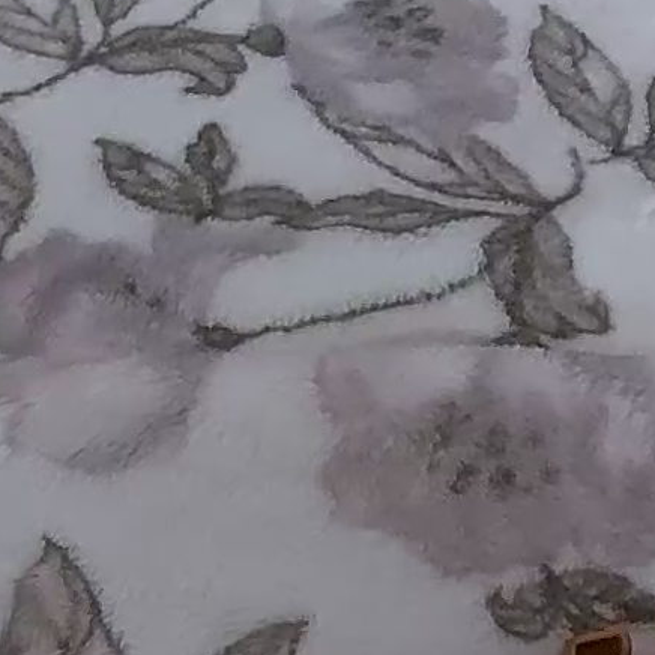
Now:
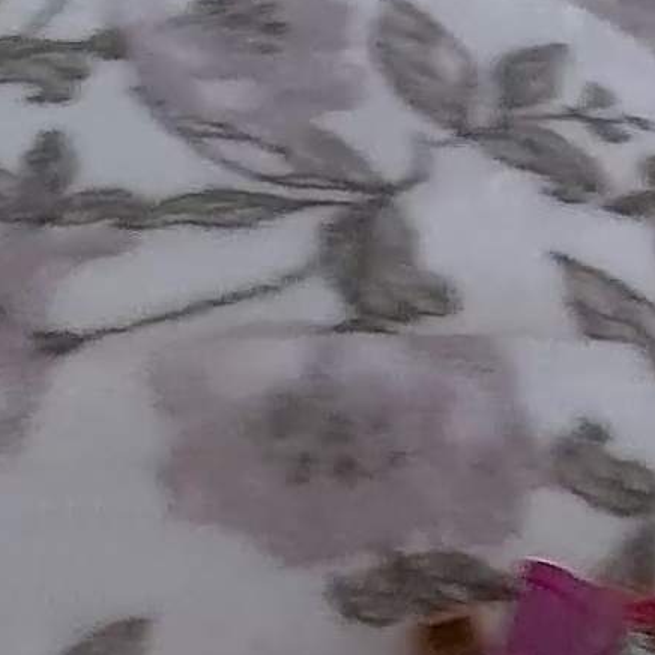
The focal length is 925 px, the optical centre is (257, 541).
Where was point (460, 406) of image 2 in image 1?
[614, 426]
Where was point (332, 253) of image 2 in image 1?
[492, 264]
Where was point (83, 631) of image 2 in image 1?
[239, 630]
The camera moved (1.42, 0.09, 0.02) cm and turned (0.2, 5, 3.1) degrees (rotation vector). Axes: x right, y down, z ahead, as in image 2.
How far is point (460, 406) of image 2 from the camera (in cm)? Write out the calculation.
Match in image 1: (614, 426)
Lens distortion: too large to triangulate
Estimated depth ≈ 18.1 cm
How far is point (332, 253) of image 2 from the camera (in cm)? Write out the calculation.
Match in image 1: (492, 264)
Lens distortion: too large to triangulate
Estimated depth ≈ 18.9 cm
